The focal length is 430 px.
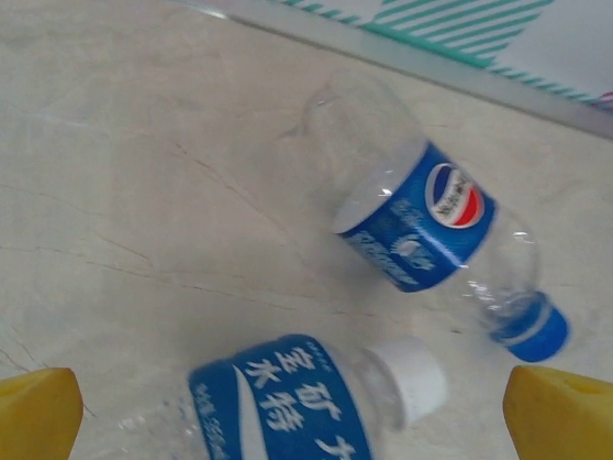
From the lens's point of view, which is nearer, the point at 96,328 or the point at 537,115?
the point at 96,328

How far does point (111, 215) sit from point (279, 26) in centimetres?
14.9

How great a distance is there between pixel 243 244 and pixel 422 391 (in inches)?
3.85

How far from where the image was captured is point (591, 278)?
0.838 ft

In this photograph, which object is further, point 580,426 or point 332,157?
point 332,157

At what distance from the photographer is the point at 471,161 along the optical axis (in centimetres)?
25.3

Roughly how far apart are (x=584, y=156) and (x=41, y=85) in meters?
0.31

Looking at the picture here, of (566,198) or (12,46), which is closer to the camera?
(12,46)

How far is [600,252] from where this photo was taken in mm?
263

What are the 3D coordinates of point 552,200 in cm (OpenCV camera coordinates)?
(14.7, -1.7, 26.3)

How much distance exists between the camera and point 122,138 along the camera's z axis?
0.20 metres

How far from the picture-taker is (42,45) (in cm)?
19.8

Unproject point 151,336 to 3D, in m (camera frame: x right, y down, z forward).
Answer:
(-0.066, 0.045, 0.179)

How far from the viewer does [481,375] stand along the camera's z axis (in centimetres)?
21.8

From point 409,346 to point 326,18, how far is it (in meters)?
0.21

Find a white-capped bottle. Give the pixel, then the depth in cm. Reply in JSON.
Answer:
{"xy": [305, 414], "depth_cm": 12.9}

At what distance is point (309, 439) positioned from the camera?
0.415 feet

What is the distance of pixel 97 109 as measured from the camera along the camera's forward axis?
0.648ft

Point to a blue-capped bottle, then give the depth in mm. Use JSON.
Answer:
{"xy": [426, 221], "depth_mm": 166}
